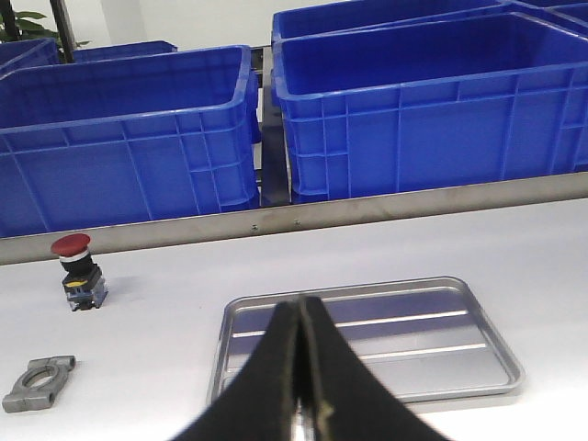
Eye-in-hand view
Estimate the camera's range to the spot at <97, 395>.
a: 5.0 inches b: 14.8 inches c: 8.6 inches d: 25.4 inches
b
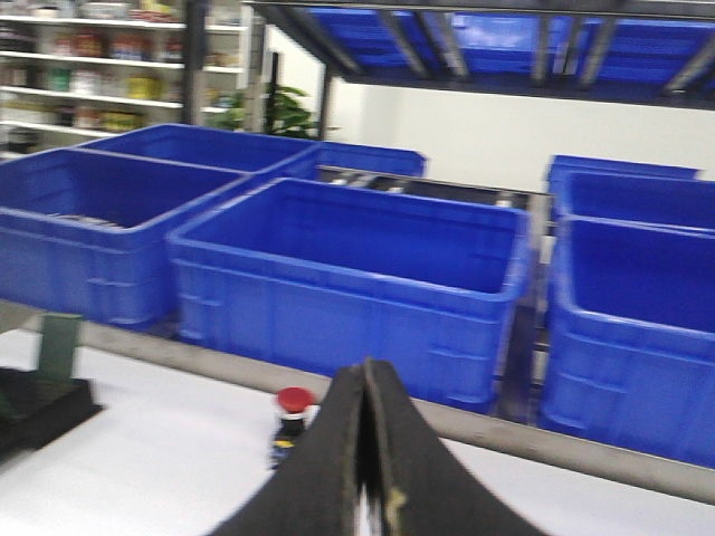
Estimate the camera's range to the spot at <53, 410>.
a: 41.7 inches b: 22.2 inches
b
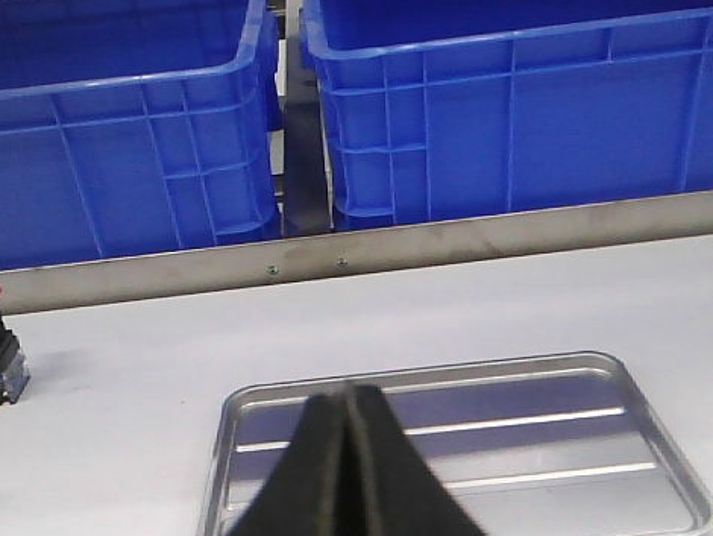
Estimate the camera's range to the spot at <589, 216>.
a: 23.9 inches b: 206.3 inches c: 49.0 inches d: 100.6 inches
a
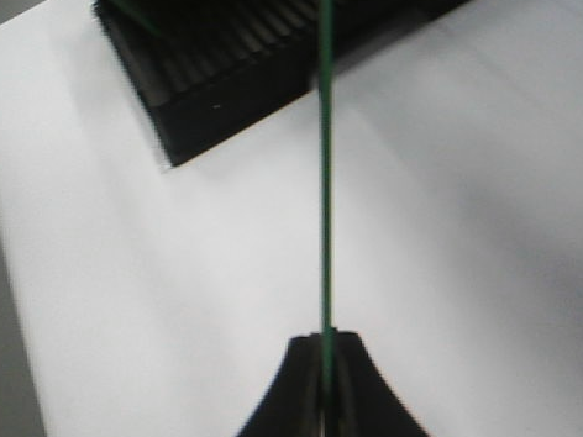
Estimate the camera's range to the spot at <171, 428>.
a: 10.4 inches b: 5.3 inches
a
